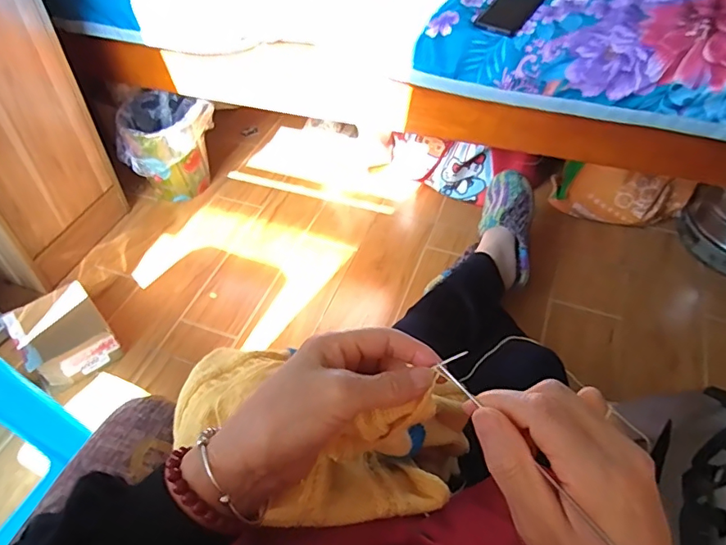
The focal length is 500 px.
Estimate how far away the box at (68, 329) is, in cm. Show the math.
Edges: (23, 368), (109, 326)
Real span ≈ 20.4 cm
Span in the image = √((109 − 23)² + (368 − 326)²) = 96 px
Depth = focal length × real span / span in the image = 500 × 20.4 / 96 = 106.2 cm
